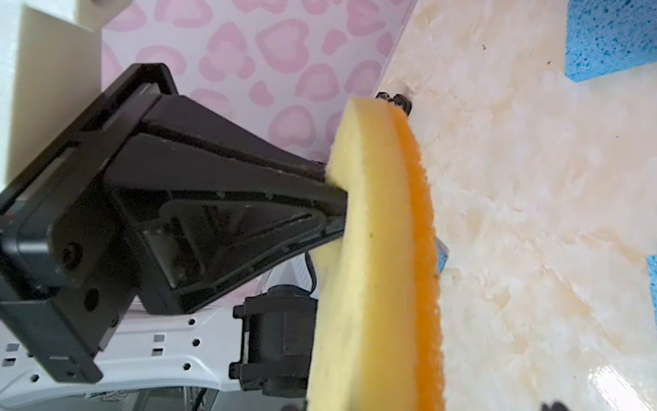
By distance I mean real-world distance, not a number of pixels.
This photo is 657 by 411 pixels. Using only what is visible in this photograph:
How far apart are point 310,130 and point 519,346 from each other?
0.470m

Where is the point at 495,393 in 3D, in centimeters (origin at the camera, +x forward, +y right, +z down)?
(39.0, 13.7, 14.1)

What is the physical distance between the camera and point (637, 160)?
0.306m

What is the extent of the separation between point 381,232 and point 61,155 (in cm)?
11.2

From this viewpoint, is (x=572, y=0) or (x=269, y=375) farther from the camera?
(x=269, y=375)

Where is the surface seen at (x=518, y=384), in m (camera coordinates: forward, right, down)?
(0.373, 0.150, 0.129)

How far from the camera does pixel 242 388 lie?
0.464 metres

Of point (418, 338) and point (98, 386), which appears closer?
point (418, 338)

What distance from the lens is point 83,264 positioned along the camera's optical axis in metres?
0.159

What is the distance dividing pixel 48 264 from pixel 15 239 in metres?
0.010

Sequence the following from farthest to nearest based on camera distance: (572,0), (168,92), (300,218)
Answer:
(572,0), (168,92), (300,218)

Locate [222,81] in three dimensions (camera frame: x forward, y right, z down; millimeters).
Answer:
(684, -136, -159)

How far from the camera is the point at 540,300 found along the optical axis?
0.364m

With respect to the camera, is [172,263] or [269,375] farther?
[269,375]

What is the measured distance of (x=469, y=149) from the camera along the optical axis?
1.517 feet

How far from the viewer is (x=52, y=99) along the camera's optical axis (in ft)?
0.547

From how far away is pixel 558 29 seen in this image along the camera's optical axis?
38.3 centimetres

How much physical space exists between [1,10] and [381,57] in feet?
2.069

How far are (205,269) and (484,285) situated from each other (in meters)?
0.294

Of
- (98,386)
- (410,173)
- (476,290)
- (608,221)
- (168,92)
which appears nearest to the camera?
(410,173)

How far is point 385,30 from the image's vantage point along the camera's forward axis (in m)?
0.699

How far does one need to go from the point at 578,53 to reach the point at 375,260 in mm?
313

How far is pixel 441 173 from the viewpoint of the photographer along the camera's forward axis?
497mm
